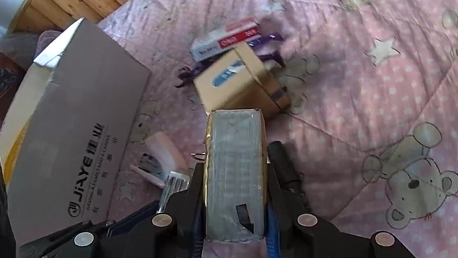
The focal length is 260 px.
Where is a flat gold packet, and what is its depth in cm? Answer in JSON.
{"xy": [236, 172], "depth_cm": 9.5}
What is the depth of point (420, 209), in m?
0.11
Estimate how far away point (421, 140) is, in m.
0.13
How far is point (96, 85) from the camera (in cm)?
26.0
